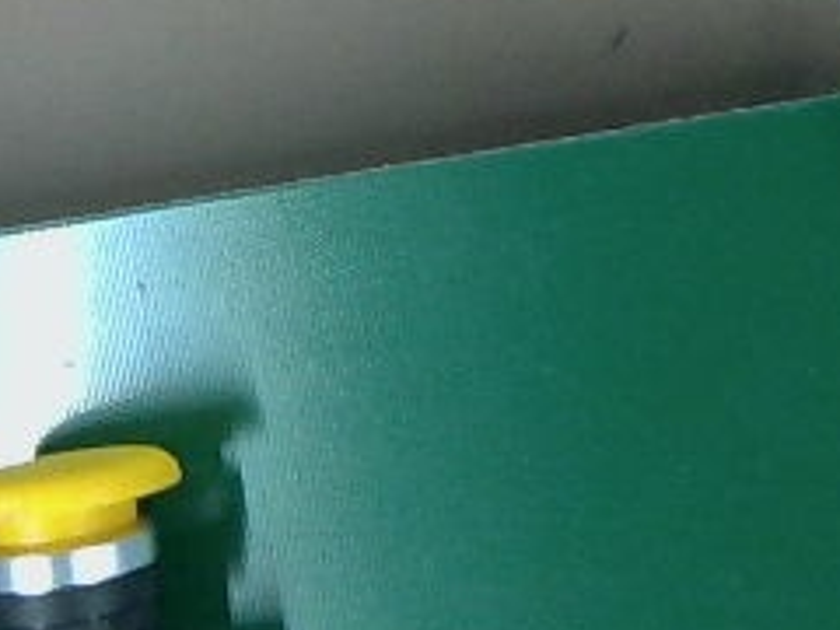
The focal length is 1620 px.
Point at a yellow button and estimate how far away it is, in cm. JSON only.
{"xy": [64, 502], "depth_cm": 27.2}
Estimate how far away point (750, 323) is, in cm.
28.1
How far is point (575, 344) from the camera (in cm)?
28.3
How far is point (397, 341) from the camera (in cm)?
28.5
